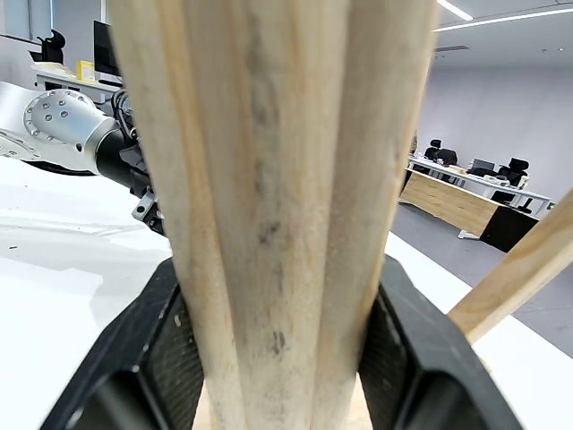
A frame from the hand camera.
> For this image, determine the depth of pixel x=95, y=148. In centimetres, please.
around 26.5cm
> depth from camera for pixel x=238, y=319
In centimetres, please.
around 7.1cm
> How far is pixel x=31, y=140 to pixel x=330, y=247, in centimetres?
around 34.4cm
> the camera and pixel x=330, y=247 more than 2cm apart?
yes
